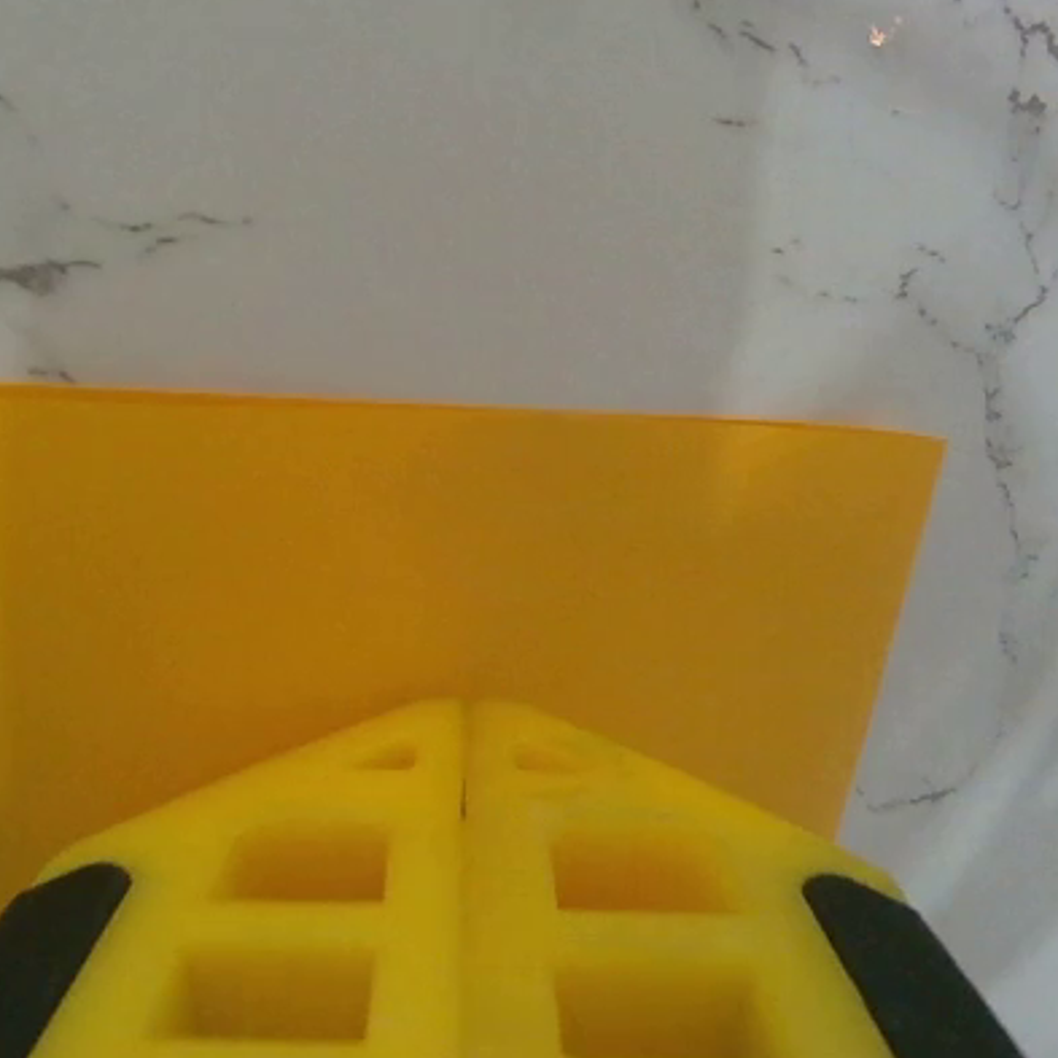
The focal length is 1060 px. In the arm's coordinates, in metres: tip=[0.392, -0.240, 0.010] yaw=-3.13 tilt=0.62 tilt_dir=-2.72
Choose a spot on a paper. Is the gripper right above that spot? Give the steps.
Paper: pixel (405, 598)
Spot straight below the gripper: (464, 760)
Offset right in the picture: about -0.007 m
Offset up in the picture: about 0.018 m
Picture right, in the arm's axes = (cos(yaw), sin(yaw)) = (cos(-3.13), sin(-3.13)) = (-1.000, -0.012)
Picture up, in the arm's axes = (-sin(yaw), cos(yaw)) = (0.012, -1.000)
Move = offset right * picture right + offset up * picture up = -0.007 * (-1.000, -0.012) + 0.018 * (0.012, -1.000) = (0.007, -0.018) m
Goal = tip + move = (0.392, -0.240) + (0.007, -0.018) = (0.399, -0.258) m
Distance to move = sqrt(0.007^2 + (-0.018)^2) = 0.019 m
Lined up (within 0.02 m)? 0.019 < 0.02, so yes
